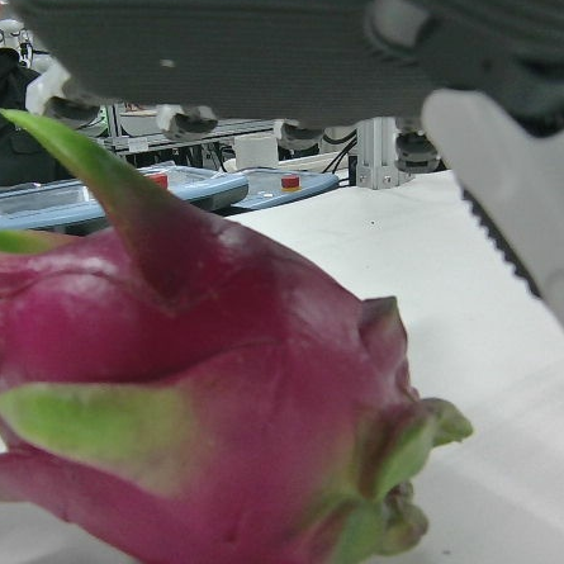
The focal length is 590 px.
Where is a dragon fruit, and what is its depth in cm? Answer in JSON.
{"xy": [203, 404], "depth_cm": 13.0}
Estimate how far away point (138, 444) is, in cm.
12.6
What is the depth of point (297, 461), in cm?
13.3
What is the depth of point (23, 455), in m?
0.15
